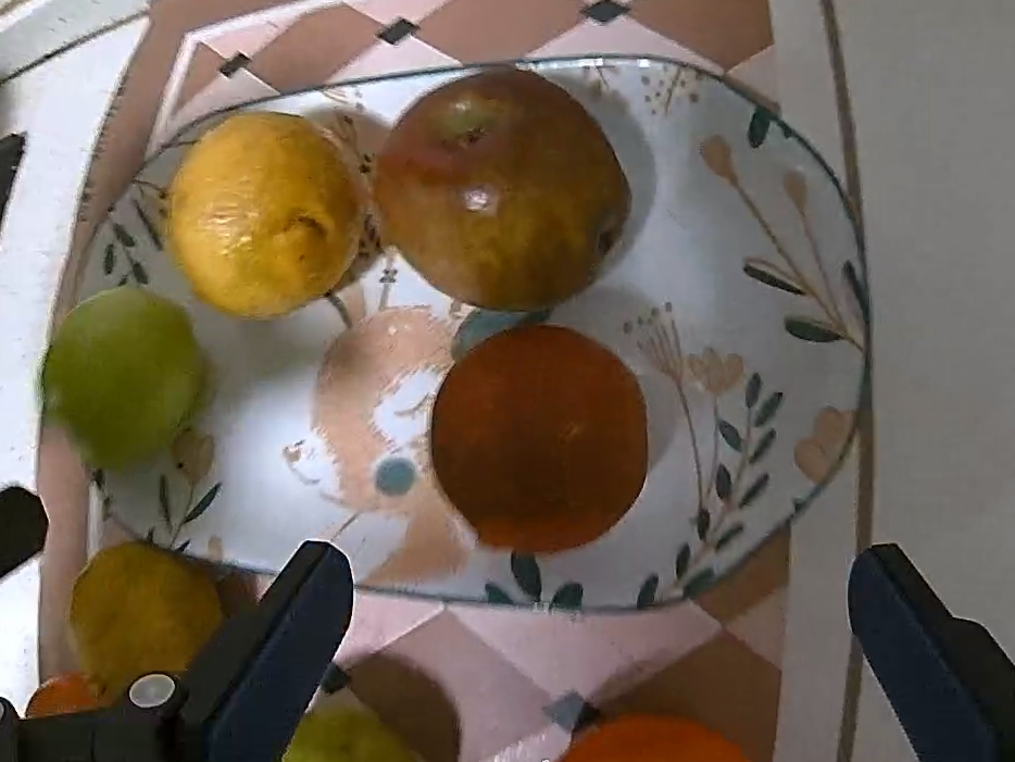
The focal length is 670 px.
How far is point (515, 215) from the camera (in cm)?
14.8
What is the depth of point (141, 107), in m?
0.249
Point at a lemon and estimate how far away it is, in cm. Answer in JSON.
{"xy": [266, 212], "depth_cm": 15.8}
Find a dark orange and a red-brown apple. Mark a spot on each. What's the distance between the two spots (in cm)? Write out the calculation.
Dark orange: pixel (537, 438), depth ≈ 13.8 cm
Red-brown apple: pixel (498, 186), depth ≈ 14.6 cm
Gap in the image plane ≈ 5.6 cm
Depth gap = 14.6 − 13.8 = 0.8 cm
Straight-line distance = √(gap in the image plane² + depth gap²) = √(5.6² + 0.8²) = 5.7 cm
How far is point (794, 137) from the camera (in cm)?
17.3
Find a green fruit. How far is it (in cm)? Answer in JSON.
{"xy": [121, 376], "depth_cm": 16.7}
